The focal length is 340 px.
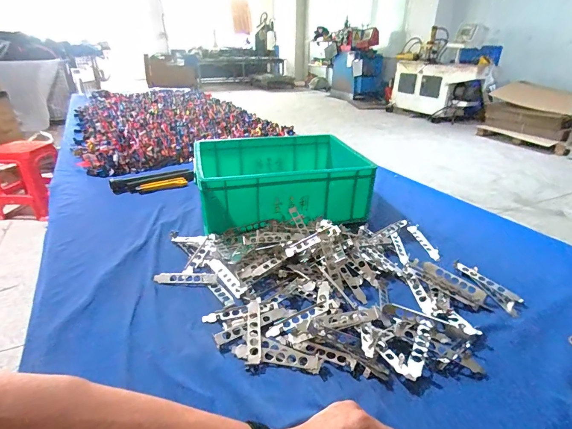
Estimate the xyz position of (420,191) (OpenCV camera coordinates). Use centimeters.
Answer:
(40.1, -6.8, 100.5)

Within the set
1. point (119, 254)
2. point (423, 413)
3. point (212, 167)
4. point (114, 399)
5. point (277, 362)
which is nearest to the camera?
point (114, 399)

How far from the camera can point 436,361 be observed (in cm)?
46.2

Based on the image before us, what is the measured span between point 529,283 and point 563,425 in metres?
0.317

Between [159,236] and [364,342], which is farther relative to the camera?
[159,236]

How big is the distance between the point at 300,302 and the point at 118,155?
933 mm

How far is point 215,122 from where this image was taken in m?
1.758

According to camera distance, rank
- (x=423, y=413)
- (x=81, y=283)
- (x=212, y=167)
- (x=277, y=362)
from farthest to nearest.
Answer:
(x=212, y=167)
(x=81, y=283)
(x=277, y=362)
(x=423, y=413)

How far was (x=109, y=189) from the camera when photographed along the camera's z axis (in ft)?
3.283

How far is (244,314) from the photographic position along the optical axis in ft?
1.774

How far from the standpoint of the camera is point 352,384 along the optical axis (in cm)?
43.7

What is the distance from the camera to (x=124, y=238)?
0.756 meters

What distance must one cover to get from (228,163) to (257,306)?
54.2 cm

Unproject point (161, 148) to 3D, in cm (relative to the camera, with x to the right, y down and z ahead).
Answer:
(-46.7, -24.6, 126.7)

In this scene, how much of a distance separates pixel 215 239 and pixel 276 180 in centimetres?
18.3

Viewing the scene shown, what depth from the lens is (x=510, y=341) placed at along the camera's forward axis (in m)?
0.512

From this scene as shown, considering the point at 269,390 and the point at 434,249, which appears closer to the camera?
the point at 269,390

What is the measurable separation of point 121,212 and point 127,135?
710mm

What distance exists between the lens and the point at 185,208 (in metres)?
0.912

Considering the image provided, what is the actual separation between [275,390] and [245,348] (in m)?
0.073

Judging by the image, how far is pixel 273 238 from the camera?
26.61 inches

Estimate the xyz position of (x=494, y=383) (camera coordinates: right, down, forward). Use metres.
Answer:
(0.270, 0.218, 0.438)

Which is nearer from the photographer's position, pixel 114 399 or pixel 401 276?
pixel 114 399
